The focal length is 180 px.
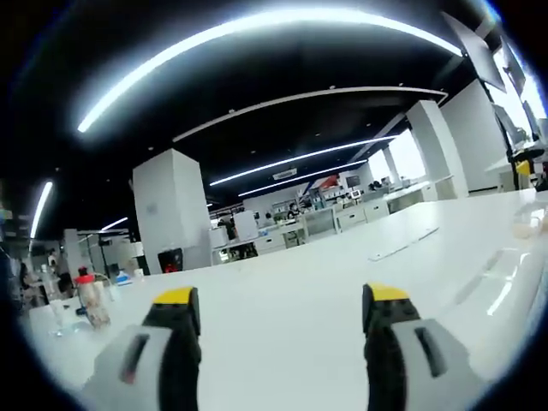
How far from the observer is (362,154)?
16.078 ft

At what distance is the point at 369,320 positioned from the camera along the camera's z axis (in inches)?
2.74

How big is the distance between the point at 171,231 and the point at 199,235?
20.42 inches

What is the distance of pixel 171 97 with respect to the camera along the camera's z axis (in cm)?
173.4

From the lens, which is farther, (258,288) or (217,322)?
(258,288)

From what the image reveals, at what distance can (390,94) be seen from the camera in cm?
268.4

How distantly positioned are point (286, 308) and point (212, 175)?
4608 mm

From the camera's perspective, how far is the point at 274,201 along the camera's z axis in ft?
15.754

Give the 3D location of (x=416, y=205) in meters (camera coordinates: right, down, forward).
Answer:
(0.946, 0.010, 0.971)

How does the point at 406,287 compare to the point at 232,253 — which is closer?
the point at 406,287

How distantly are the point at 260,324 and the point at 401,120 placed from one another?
5.659 m

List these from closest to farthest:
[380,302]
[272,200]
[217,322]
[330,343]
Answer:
[380,302] < [330,343] < [217,322] < [272,200]

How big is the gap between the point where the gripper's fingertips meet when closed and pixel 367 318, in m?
0.072

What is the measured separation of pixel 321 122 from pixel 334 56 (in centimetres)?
176.1

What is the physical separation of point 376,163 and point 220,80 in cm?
490.5

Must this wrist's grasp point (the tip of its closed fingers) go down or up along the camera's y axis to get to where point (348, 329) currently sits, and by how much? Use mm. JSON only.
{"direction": "down", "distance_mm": 139}

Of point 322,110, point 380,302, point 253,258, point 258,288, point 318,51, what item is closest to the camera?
point 380,302

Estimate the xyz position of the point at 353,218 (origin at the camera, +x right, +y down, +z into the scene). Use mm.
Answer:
(1025, 194, 2319)

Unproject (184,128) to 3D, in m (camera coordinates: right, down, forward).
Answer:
(-1.503, -1.228, 2.441)

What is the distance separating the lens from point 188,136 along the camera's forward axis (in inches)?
106.18

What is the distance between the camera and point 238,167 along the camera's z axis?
4545 millimetres

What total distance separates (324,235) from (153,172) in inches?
116.34

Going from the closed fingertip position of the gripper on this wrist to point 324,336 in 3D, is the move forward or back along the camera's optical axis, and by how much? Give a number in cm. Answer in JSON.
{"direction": "forward", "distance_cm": 8.9}

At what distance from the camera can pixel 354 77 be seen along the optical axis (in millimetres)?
2185

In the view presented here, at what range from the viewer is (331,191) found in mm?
4763

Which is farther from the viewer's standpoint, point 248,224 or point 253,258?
point 248,224

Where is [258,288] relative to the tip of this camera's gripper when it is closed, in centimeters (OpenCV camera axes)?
(-6.0, 21.3, 40.1)
